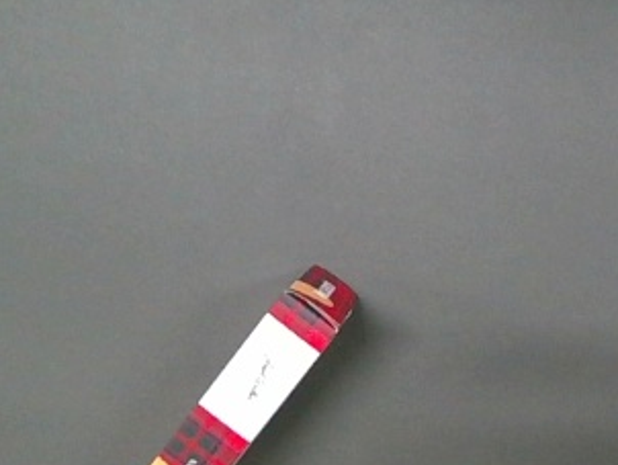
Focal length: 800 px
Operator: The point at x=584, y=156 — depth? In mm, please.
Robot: about 517 mm
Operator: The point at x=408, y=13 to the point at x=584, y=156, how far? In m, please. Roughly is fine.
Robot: about 0.15 m
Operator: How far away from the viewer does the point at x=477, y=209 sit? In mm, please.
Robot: about 533 mm
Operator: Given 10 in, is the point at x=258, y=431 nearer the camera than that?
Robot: no
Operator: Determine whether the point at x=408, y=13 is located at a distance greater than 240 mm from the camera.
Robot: yes
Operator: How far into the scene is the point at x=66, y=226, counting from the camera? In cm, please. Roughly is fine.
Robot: about 58 cm
